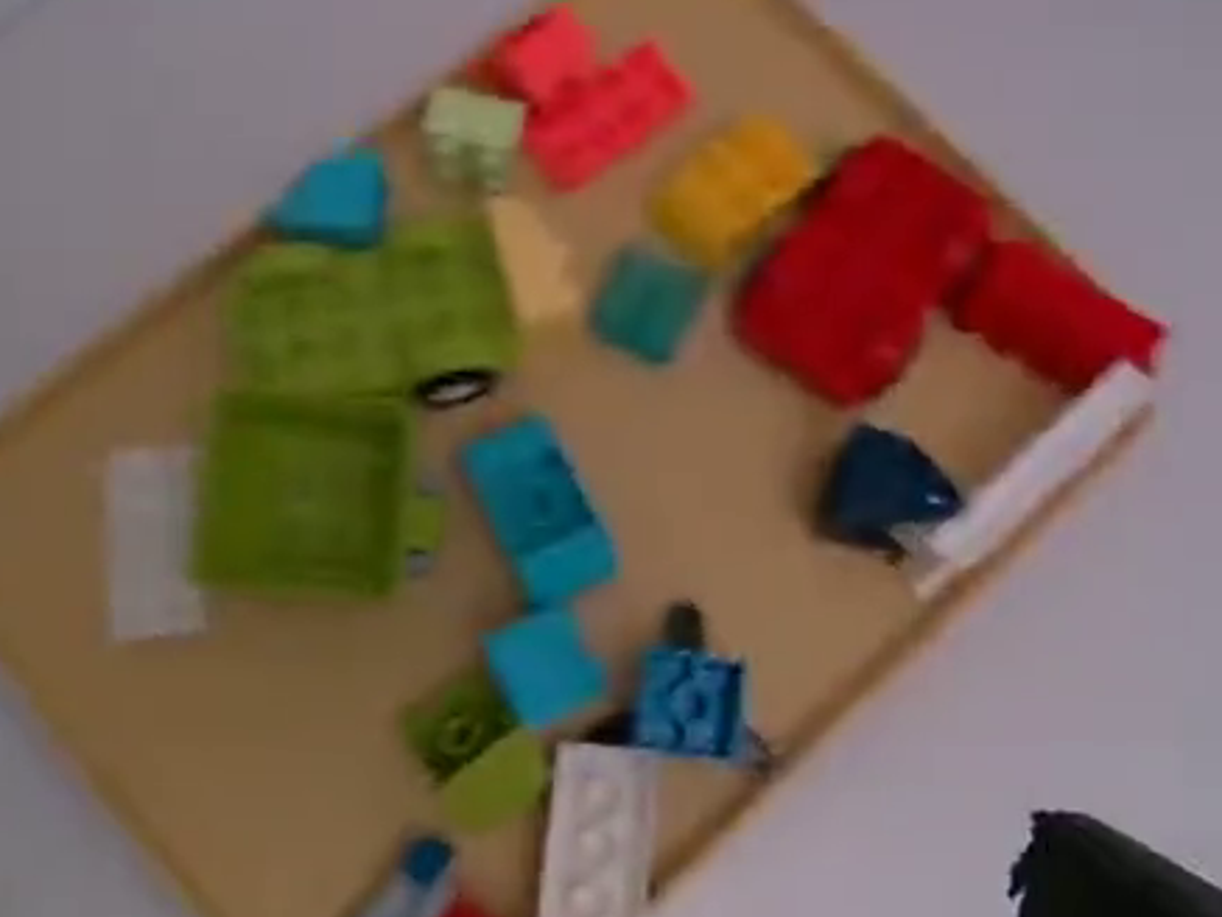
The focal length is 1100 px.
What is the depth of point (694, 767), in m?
0.361
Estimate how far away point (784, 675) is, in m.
0.370
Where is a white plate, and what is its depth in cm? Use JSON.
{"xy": [591, 910], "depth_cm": 33.3}
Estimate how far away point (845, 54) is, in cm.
41.9
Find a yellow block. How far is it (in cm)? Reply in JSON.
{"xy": [734, 188], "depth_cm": 39.2}
